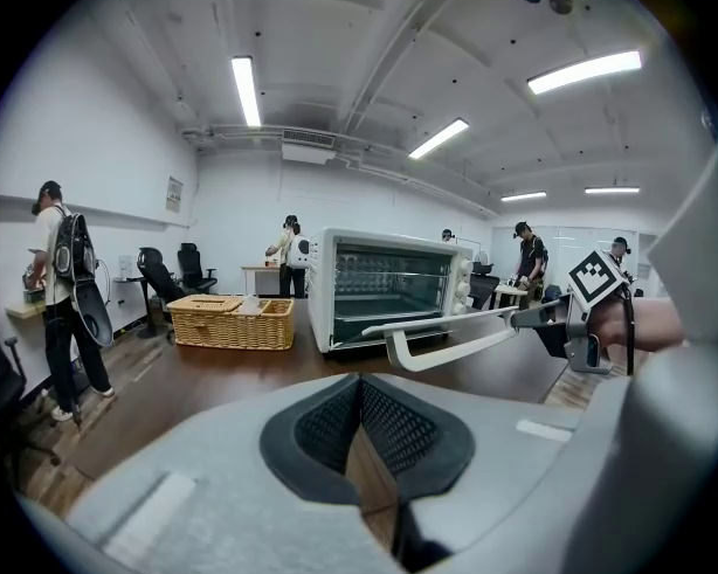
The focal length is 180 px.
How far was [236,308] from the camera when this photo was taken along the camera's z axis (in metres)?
0.365

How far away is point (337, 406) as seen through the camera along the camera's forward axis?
0.083 meters

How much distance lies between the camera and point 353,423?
3.73 inches

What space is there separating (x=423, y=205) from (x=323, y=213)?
8.608 ft

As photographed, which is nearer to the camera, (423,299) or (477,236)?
(423,299)

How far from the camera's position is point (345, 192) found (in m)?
3.598

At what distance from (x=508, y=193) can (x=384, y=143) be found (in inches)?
171.25

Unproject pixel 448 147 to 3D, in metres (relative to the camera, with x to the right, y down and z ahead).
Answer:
(2.005, -3.122, 3.114)

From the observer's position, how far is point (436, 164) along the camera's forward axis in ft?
10.828

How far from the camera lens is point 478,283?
1774 mm

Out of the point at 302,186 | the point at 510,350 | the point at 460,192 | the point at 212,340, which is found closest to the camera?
the point at 212,340

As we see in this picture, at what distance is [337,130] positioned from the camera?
269.7 centimetres

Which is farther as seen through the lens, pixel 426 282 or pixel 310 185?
pixel 310 185

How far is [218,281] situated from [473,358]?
13.689 feet

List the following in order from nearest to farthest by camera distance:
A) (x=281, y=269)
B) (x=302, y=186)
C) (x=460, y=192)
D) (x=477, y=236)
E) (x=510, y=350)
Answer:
(x=510, y=350) < (x=281, y=269) < (x=302, y=186) < (x=460, y=192) < (x=477, y=236)

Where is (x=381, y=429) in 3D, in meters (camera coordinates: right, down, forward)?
(0.013, 0.079, 0.082)

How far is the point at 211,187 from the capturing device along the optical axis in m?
2.671

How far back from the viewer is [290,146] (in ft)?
8.331

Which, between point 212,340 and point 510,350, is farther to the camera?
point 510,350

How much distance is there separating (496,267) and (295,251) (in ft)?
19.077

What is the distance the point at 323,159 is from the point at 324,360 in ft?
12.646

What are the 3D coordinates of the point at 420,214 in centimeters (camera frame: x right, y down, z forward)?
(159.0, -188.3, 426.6)

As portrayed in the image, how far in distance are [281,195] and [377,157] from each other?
7.272 ft
